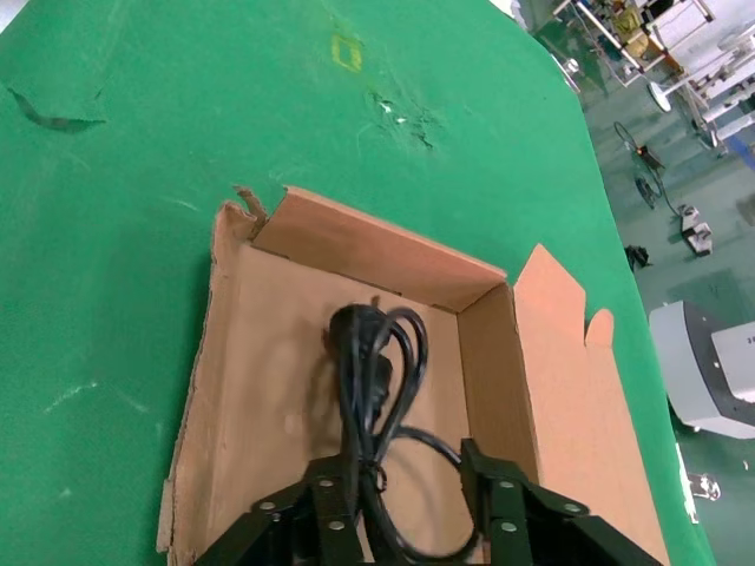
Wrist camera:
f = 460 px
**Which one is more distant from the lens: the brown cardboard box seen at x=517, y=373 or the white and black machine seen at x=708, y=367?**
the white and black machine

